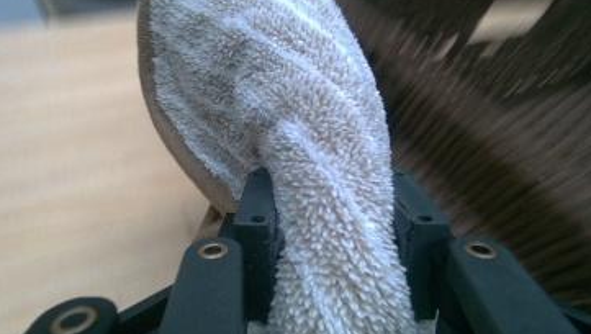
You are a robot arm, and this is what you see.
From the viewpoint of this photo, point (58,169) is 22.7 centimetres away.
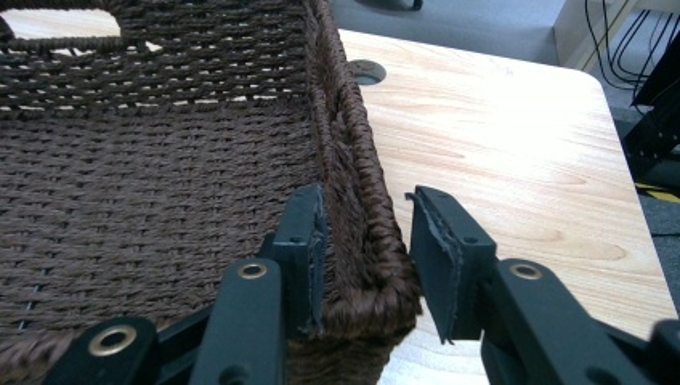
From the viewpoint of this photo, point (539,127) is 32.2 centimetres away.
